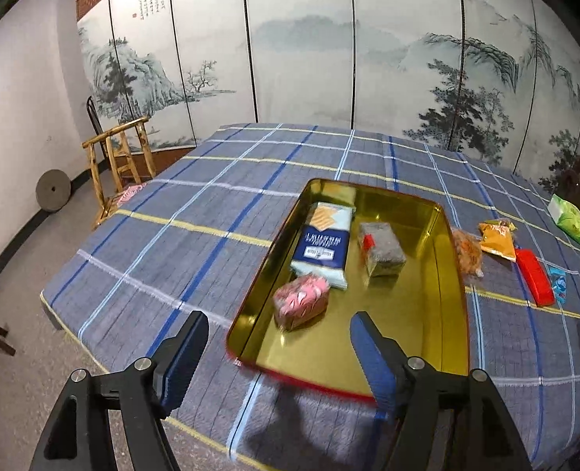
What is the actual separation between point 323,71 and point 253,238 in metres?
1.012

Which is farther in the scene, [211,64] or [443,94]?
[211,64]

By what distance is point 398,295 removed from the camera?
22.2 cm

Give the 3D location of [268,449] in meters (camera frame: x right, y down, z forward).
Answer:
(-0.014, 0.153, 0.123)

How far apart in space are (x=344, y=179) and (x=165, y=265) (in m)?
0.305

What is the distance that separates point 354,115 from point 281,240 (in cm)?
104.1

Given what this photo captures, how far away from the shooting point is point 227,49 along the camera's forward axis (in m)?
0.942

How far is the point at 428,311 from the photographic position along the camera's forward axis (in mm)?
205

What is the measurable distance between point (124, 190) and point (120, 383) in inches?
52.69

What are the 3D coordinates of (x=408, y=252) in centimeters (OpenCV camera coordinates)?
(14.1, 1.9, 26.5)

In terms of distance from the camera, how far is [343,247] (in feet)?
0.825

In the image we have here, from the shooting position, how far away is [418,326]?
0.195 m

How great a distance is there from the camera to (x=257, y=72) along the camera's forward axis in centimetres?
99.9

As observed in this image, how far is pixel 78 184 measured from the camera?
80.85 inches

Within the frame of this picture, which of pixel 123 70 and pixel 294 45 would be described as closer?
pixel 294 45

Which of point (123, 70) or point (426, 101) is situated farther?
point (123, 70)

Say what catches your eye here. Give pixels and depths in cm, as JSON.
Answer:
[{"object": "cracker pack", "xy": [322, 244], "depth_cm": 25.4}, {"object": "gold tin", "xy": [454, 299], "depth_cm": 17.7}]

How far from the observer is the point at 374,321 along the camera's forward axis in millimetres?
204
